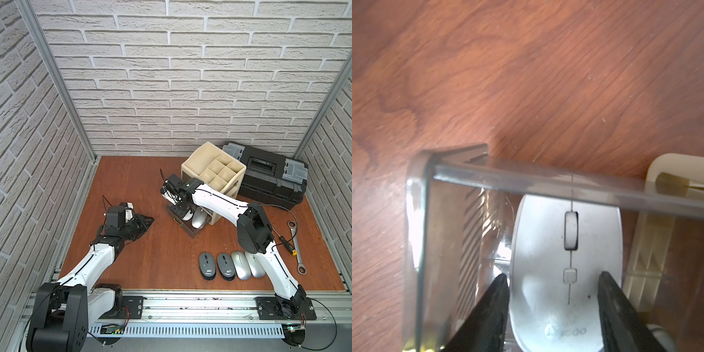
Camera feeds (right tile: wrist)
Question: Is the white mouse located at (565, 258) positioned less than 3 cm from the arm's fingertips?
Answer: Yep.

